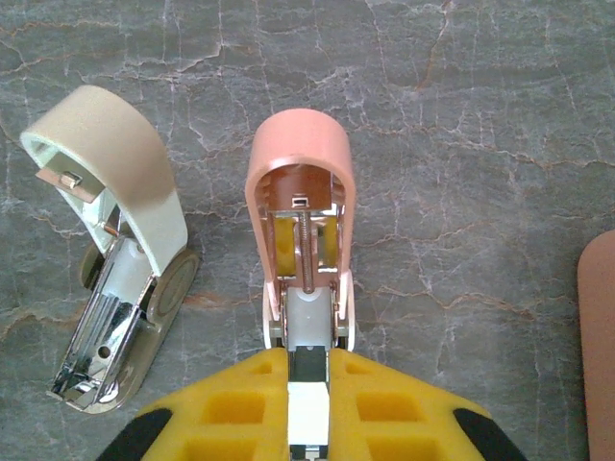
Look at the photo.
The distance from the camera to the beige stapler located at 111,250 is 11 cm.
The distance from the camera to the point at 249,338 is 13 cm.
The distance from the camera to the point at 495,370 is 13 cm.
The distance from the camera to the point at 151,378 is 13 cm.
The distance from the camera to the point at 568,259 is 13 cm.
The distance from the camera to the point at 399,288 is 13 cm.
